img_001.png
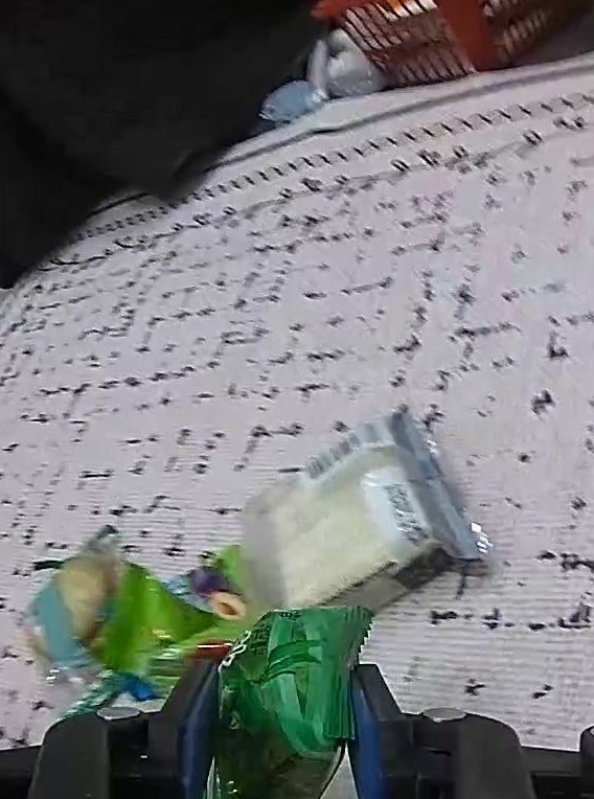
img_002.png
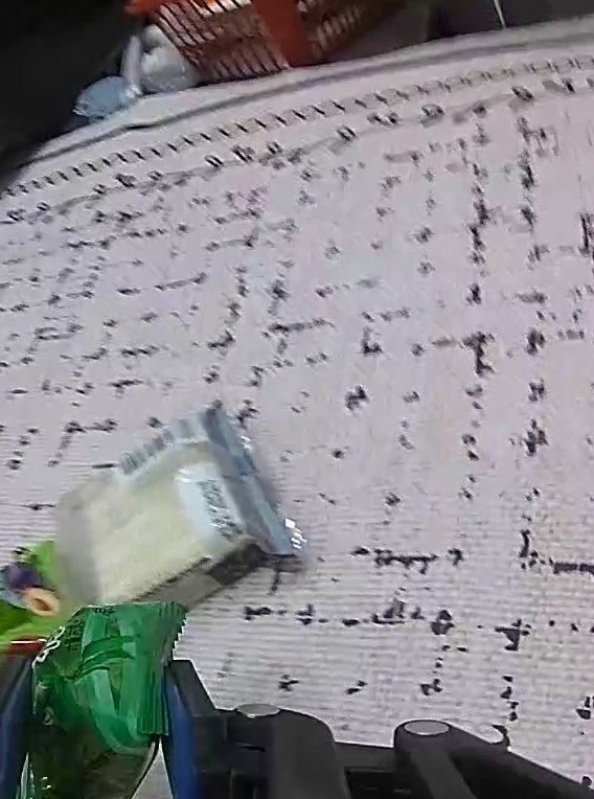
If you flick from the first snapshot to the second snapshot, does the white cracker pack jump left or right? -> left
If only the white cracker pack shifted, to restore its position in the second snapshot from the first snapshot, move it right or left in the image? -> left
